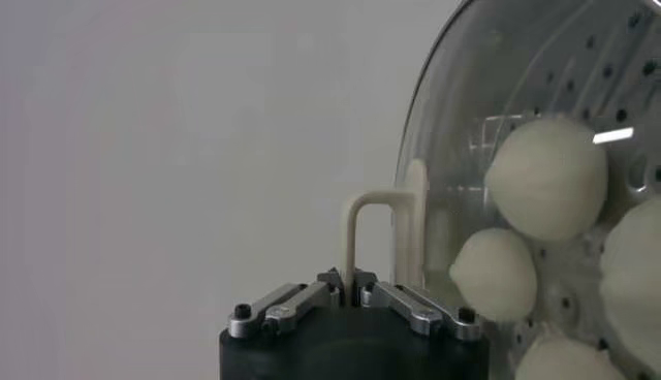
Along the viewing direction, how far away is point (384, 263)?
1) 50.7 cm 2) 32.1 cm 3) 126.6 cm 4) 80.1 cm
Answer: 1
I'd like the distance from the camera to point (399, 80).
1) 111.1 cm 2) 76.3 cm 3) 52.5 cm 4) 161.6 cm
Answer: 3
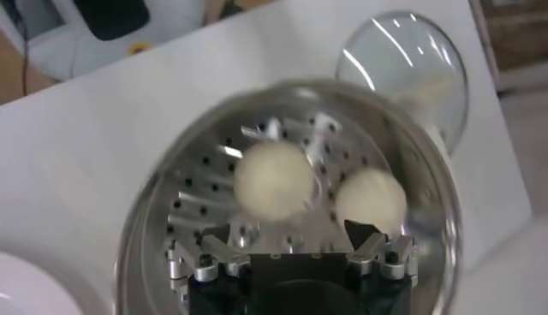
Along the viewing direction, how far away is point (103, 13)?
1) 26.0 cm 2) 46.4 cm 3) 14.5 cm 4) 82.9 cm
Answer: 4
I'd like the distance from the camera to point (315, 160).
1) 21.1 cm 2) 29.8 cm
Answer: 2
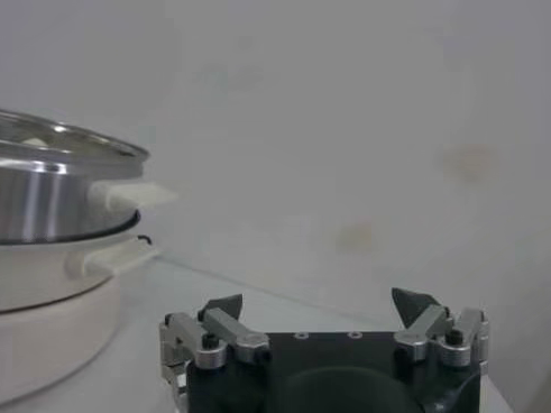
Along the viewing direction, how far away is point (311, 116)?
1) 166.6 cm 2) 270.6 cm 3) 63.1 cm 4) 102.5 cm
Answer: 3
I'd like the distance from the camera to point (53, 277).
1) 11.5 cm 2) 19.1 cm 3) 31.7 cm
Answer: 3
